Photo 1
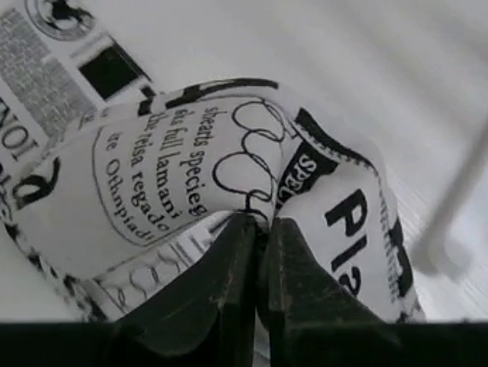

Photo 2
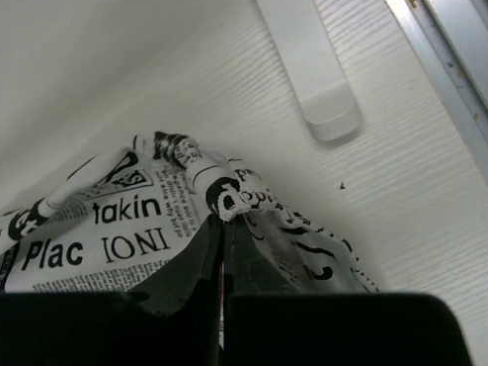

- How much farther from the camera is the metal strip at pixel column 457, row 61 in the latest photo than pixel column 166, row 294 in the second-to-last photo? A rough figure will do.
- 14 centimetres
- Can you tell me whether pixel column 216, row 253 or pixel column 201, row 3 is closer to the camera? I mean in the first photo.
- pixel column 216, row 253
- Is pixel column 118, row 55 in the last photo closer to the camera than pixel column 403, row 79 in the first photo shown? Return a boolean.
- true
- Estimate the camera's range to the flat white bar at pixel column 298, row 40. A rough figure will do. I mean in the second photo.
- 22 centimetres
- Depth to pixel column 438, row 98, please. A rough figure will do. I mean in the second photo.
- 22 centimetres
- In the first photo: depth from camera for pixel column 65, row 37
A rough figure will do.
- 39 centimetres
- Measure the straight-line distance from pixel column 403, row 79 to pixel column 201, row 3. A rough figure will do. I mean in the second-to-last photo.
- 16 centimetres
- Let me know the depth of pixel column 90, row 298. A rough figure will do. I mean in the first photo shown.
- 37 centimetres
